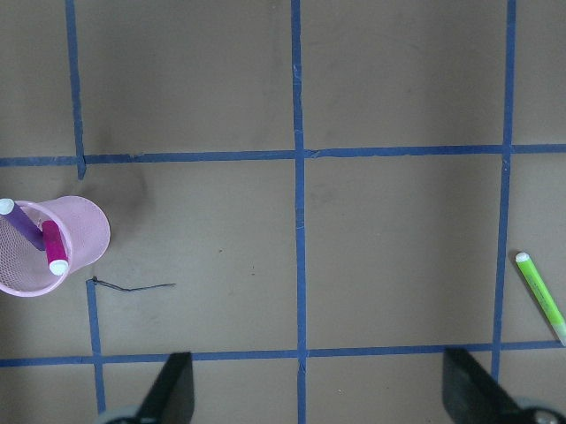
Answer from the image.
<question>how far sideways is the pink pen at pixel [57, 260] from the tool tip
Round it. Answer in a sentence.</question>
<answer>With respect to the gripper tips, the lateral displacement of the pink pen at pixel [57, 260] is 22 cm left.</answer>
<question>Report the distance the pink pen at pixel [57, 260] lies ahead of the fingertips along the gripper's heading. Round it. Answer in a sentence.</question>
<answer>The along-axis distance from the fingertips to the pink pen at pixel [57, 260] works out to 22 cm.</answer>
